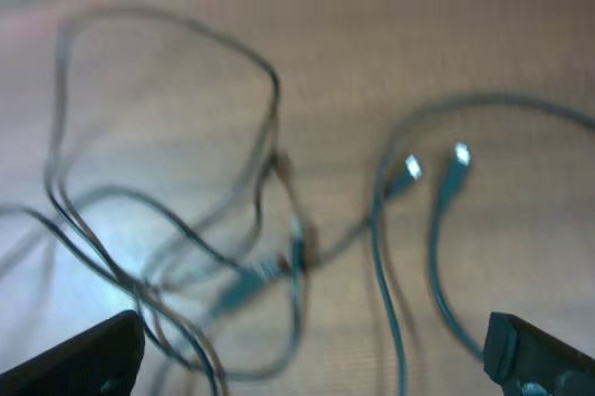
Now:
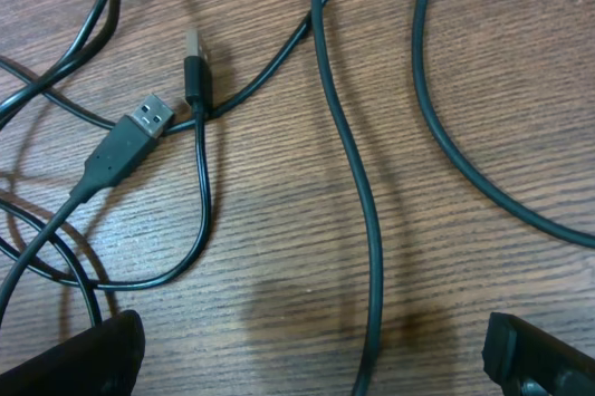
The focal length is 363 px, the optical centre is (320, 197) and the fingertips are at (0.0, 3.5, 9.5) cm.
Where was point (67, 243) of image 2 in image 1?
[198, 342]
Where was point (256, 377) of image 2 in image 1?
out of view
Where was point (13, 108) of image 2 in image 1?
[174, 248]
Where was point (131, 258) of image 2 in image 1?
[240, 358]
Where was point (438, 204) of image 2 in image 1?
[439, 347]
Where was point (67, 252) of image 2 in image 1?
[198, 348]
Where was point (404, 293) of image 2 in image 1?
out of view
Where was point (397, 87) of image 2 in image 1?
[419, 270]
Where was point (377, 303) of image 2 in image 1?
out of view
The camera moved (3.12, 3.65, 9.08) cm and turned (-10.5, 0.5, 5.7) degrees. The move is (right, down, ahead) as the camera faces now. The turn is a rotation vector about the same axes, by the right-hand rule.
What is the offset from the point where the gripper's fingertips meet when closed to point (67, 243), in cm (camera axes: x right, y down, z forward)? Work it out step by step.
Match in image 1: (198, 342)
Lens distortion: small
Without the rotation = (198, 342) rotated by (10.5, -0.5, -5.7) degrees = (212, 280)
Disparity in x = 212 - 67 = 145 px
Pixels from centre = 212 - 320 = -108 px
Depth = (focal length * move right - pixels from centre * move ahead) / disparity = (363 * 3.12 - (-108) * 9.08) / 145 = (1132.56 - (-980.64)) / 145 = 2113.2 / 145 = 14.6 cm
Right of the camera = (x - centre x) * depth / focal length = (67 - 320) * 14.6 / 363 = -10.2 cm
Down from the camera = (y - centre y) * depth / focal length = (243 - 197) * 14.6 / 363 = 1.9 cm
Offset = (right, down, depth) - fingertips = (-10.2, 1.9, 14.6) - (0.0, 3.5, 9.5) = (-10.2, -1.6, 5.1) cm
Is that point where the fingertips would close? no
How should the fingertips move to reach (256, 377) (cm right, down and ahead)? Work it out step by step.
Match in image 1: out of view, so can't triangulate
Estimated depth ~ 12.2 cm
Right of the camera = (x - centre x) * depth / focal length = (256 - 320) * 12.2 / 363 = -2.2 cm
Down from the camera = (y - centre y) * depth / focal length = (377 - 197) * 12.2 / 363 = 6.0 cm
Offset = (right, down, depth) - fingertips = (-2.2, 6.0, 12.2) - (0.0, 3.5, 9.5) = (-2.2, 2.5, 2.7) cm
Is that point where the fingertips would close? no
